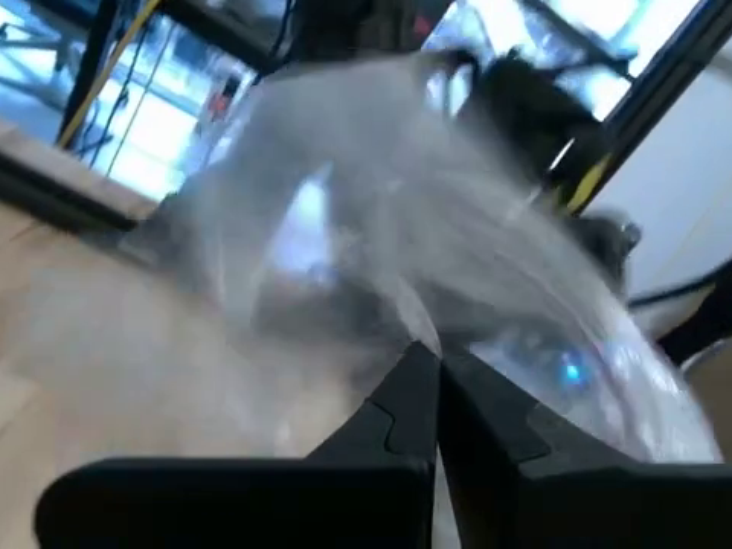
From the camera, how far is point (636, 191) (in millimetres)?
2858

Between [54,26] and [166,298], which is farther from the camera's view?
[54,26]

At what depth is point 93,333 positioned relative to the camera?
0.514 meters

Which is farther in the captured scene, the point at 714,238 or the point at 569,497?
the point at 714,238

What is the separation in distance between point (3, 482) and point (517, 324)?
412 mm

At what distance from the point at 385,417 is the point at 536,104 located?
0.212 m

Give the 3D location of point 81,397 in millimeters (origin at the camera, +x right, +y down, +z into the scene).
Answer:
(-258, 111, 450)

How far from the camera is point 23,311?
48.8 cm

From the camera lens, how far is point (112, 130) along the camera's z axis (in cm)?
251.2

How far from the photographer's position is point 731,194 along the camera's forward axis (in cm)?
275.2

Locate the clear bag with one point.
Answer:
(410,229)

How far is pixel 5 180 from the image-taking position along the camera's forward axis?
1.975 ft

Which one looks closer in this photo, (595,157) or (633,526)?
(633,526)

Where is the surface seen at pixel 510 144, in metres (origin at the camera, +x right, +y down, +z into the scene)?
(0.071, -0.064, 0.240)

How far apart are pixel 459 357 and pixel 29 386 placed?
466 millimetres

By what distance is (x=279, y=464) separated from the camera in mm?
35

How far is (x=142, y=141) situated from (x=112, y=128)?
5.90 inches

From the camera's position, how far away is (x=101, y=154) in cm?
228.6
